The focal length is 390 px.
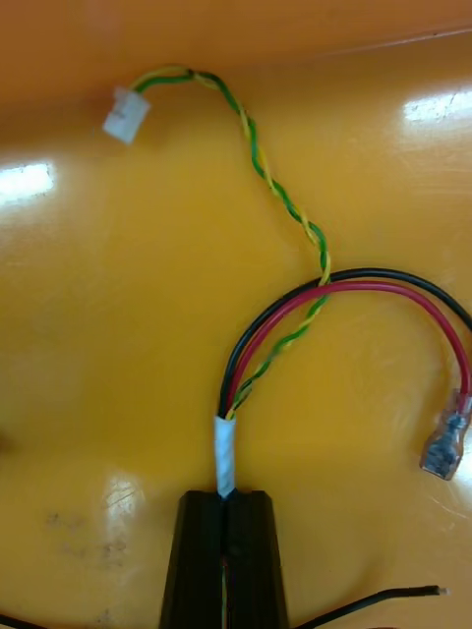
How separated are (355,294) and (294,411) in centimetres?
3.1

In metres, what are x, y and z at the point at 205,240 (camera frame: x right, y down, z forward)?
(-0.005, -0.015, 0.081)

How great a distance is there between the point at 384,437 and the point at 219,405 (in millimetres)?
41

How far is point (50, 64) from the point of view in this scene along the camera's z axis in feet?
0.206

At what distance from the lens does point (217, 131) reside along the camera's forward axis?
7.6 centimetres

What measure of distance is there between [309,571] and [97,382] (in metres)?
0.076

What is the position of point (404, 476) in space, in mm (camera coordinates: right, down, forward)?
(44, 40, 96)

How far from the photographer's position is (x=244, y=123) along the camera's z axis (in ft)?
0.247

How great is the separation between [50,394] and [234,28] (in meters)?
0.082

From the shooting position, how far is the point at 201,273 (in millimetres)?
83

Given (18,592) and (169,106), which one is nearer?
(169,106)

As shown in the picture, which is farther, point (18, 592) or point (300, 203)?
point (18, 592)

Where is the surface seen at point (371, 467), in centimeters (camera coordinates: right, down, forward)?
(3.5, 3.8, 9.5)

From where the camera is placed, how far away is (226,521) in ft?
0.302

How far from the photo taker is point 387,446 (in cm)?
9.4

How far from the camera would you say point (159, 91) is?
0.074m

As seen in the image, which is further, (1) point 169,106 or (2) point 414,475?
(2) point 414,475

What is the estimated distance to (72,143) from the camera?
0.077m

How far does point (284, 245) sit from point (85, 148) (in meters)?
0.045

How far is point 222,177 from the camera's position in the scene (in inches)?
3.08

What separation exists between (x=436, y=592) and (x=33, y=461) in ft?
0.359
